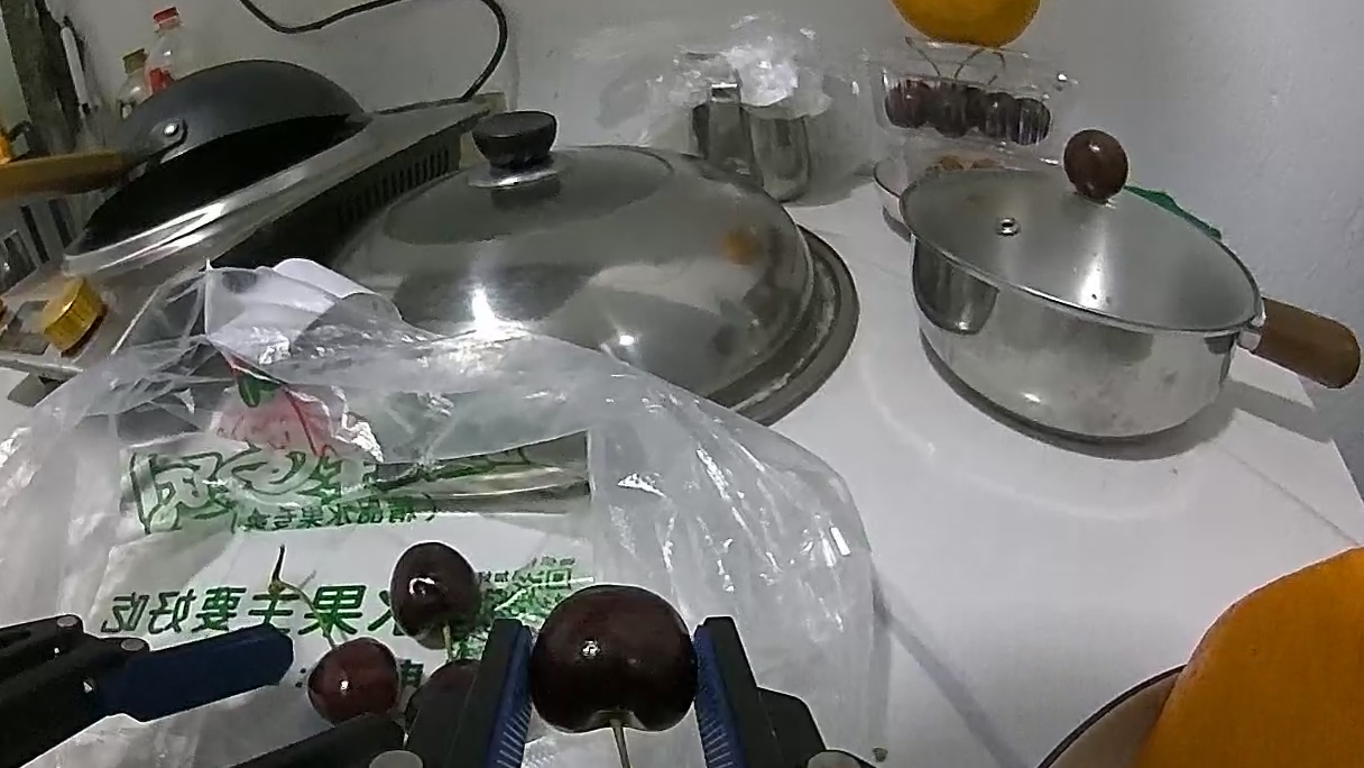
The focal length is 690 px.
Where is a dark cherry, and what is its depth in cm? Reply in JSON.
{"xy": [610, 656], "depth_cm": 11.0}
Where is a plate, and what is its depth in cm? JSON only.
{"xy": [1090, 752], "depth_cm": 11.1}
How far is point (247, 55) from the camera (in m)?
0.65
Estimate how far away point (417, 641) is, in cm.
20.1
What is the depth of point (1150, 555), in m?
0.18
